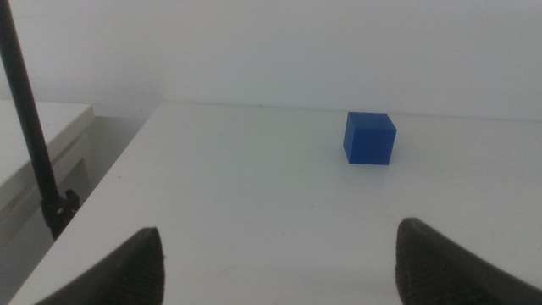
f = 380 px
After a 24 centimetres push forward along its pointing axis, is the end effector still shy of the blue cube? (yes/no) Yes.
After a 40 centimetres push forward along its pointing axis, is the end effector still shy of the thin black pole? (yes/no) No.
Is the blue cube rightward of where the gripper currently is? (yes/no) Yes.
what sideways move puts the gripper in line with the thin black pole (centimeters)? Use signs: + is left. 27.2
